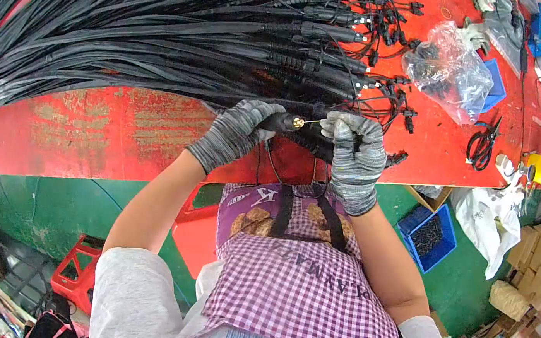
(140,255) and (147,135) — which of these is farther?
(147,135)

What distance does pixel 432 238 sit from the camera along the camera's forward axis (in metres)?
1.30

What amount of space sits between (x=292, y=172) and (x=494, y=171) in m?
0.68

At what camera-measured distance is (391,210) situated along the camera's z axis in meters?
1.31

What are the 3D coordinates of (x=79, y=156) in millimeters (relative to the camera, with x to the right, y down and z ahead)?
(-548, -44, 517)

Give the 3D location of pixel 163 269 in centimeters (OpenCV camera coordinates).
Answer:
(-13.7, 12.4, 25.9)

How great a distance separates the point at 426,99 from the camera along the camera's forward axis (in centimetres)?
49.8

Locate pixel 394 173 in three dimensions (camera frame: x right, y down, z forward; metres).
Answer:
(0.317, 0.009, 0.551)

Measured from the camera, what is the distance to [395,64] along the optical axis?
48.1cm

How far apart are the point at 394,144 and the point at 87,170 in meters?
0.83

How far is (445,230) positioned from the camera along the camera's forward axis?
1.24m

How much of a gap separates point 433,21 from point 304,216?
63.4 cm

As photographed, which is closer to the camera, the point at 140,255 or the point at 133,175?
the point at 140,255

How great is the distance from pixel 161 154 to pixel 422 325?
2.009ft

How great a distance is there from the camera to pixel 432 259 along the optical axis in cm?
124.1

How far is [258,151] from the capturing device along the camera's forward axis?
529 mm

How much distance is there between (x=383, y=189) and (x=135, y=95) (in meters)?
1.31

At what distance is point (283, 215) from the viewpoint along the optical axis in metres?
0.41

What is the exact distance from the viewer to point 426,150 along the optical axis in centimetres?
52.8

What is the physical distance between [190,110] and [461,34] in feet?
2.48
